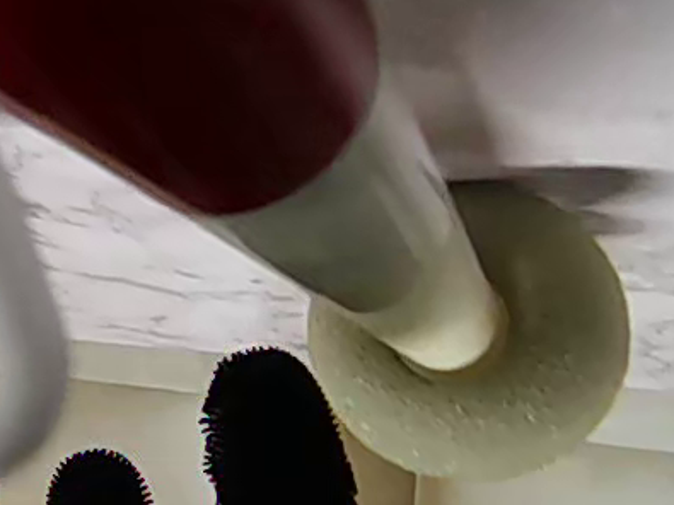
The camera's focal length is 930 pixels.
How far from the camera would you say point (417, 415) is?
7.5 in
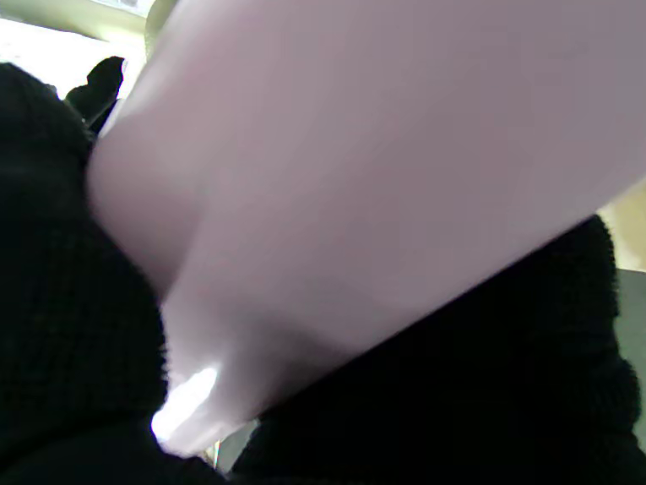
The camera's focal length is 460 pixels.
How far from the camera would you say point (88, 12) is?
11.8 in
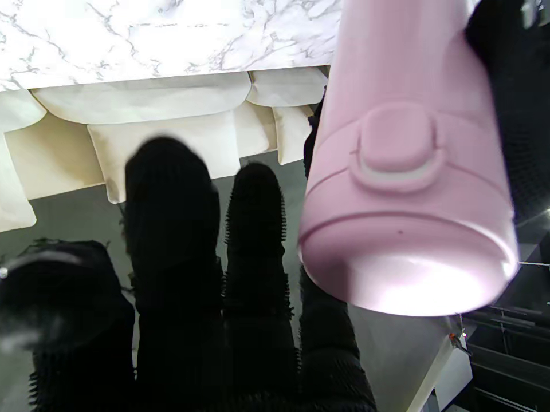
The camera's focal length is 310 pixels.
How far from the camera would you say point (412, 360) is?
42.2 in
